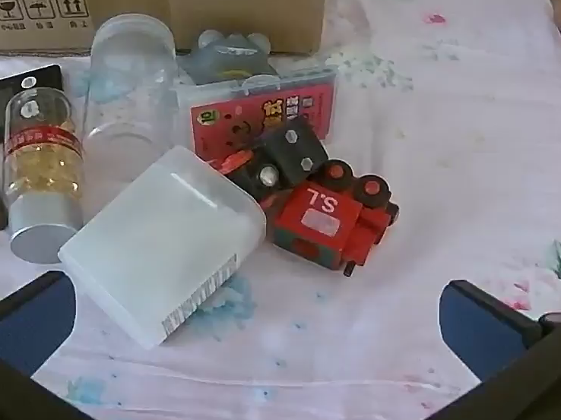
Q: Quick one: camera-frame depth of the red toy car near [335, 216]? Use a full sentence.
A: Seen from the camera, the red toy car near [335, 216] lies at a depth of 0.274m.
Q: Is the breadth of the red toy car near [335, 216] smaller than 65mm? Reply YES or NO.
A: YES
